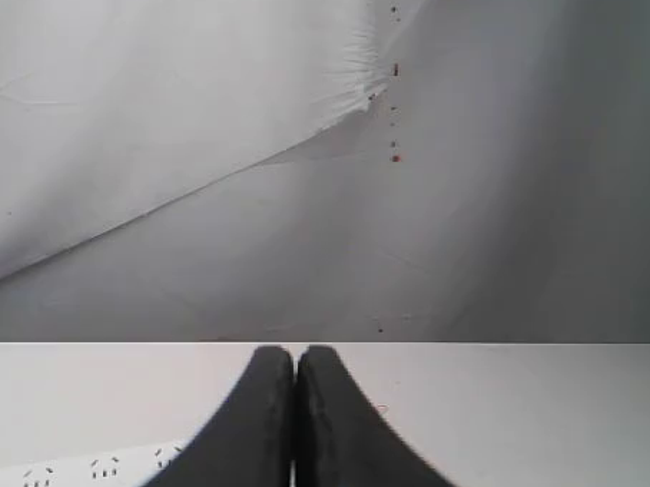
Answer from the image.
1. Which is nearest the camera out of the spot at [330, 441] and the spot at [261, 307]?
spot at [330, 441]
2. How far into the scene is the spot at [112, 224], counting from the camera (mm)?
883
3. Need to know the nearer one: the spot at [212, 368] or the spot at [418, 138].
spot at [212, 368]
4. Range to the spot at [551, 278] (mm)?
950
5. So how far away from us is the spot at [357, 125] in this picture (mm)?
878
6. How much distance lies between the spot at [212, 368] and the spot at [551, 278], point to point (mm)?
513
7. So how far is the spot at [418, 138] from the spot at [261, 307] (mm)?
298
